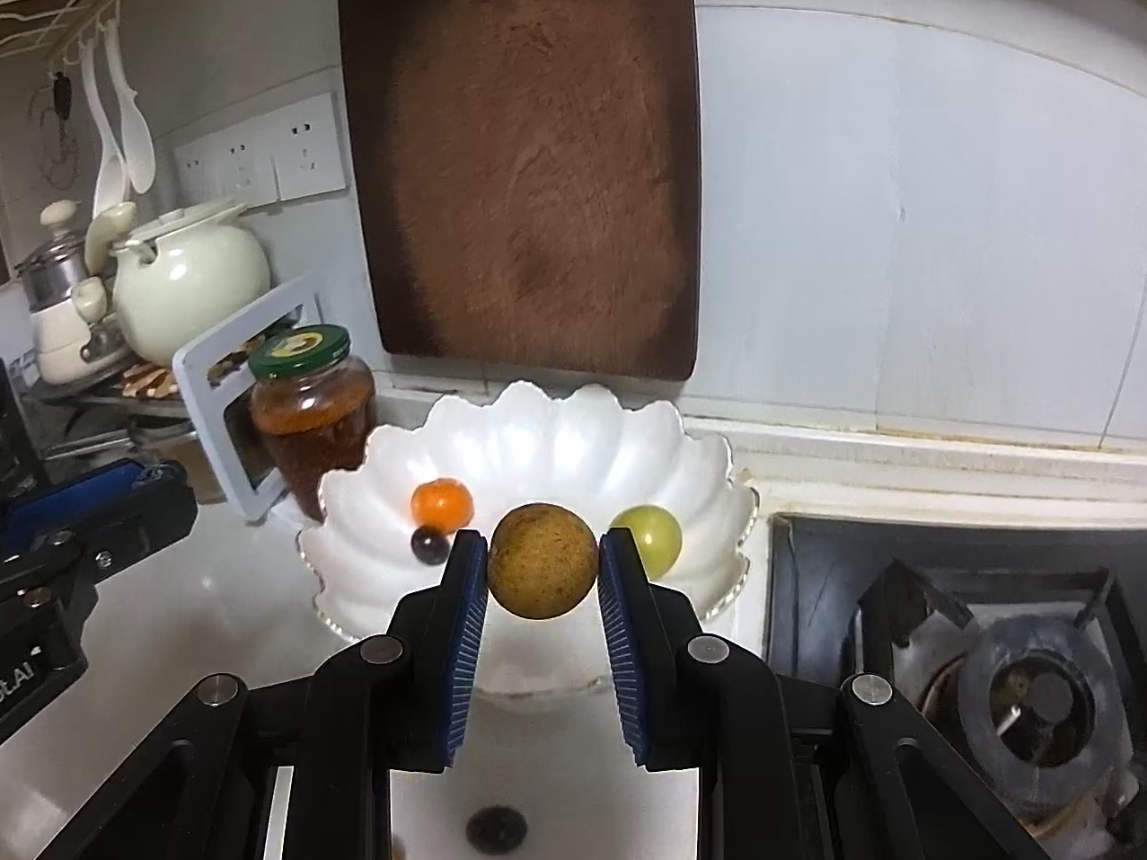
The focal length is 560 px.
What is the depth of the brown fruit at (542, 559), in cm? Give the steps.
True size ~ 2.5 cm
Opposite edges: (542, 503), (542, 618)
Size in pixels = 618 - 503 = 115 px
Depth = focal length * true size / size in pixels = 560 * 2.5 / 115 = 12.2 cm
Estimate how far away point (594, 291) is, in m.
0.387
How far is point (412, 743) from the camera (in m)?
0.064
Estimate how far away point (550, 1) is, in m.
0.296
